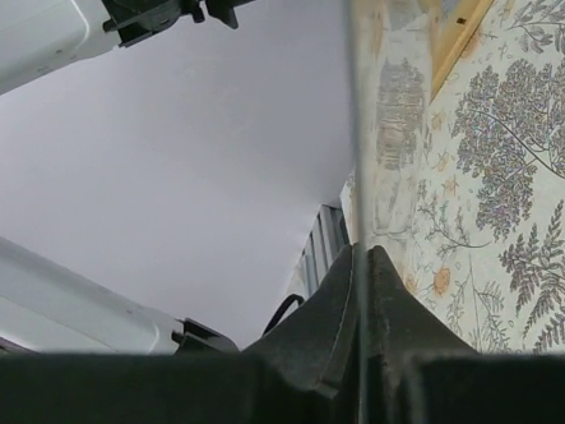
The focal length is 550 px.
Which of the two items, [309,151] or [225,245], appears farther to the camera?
[225,245]

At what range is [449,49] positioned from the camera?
409mm

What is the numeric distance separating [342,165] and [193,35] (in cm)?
23.2

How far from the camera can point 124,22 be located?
0.404m

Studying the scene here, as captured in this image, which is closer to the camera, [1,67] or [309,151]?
[1,67]

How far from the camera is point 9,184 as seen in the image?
0.696 m

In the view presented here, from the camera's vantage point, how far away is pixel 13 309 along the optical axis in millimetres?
400

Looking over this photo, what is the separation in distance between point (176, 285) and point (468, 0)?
1.769 ft

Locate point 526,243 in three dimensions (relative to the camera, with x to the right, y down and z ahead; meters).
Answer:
(0.125, 0.016, 0.269)

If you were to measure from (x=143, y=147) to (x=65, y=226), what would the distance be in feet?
0.484

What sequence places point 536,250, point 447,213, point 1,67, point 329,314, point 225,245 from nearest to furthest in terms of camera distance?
point 329,314 → point 536,250 → point 447,213 → point 1,67 → point 225,245

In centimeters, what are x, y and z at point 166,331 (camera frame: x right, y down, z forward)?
(-8.4, 8.8, 43.1)

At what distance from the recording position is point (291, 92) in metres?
0.643

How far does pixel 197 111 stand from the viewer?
25.77 inches

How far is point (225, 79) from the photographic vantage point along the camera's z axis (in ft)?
2.082

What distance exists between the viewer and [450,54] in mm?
408

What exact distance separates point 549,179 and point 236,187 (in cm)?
48.2

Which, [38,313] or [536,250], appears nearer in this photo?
[536,250]

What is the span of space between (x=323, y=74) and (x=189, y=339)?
1.123 feet

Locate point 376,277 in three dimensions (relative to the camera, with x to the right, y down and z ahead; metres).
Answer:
(0.020, 0.014, 0.113)

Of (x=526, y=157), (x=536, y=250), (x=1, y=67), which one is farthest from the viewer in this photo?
(x=1, y=67)

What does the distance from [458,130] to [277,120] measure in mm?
312

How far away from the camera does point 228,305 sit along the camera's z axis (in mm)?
800
